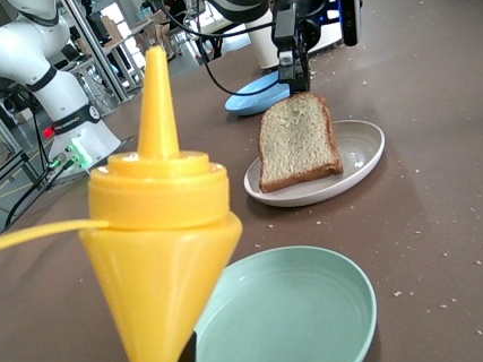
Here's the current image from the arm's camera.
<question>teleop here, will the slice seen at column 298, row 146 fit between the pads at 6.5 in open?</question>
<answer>yes</answer>
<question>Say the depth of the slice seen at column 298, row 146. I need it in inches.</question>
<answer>23.8 in</answer>
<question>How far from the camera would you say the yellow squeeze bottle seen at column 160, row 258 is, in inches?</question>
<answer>4.2 in</answer>
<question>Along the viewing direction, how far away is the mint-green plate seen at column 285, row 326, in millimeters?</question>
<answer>398 mm</answer>
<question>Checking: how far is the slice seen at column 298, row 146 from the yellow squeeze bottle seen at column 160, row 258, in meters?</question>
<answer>0.524 m</answer>
